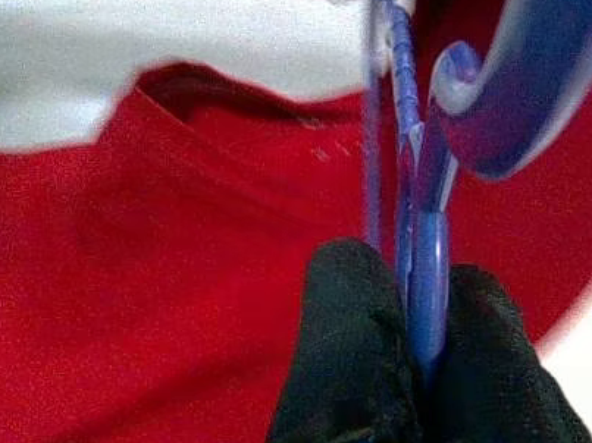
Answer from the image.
**Question:** How far into the scene is point <74, 253>, counting from the camera (m)?
**Answer:** It's about 0.250 metres away.

**Question:** Distance from point <74, 253> to point <63, 288> (m)?
**Answer:** Just about 0.016 metres.

**Question:** Depth check: is point <94, 191> in front of point <68, 367> from the camera's point of view? (Y/N)
**Answer:** N

**Question:** Quick one: depth of point <63, 288> (m)?
**Answer:** Somewhere near 0.241 metres.

**Question:** Depth of point <12, 229> from the viewer (m)?
**Answer:** Approximately 0.257 metres.

**Question:** Point <97, 191> — depth (m)?
**Answer:** Close to 0.259 metres.

**Question:** Compute the depth of point <116, 276> in camera coordinates. (Unit: m)
**Answer:** Maybe 0.244 metres.

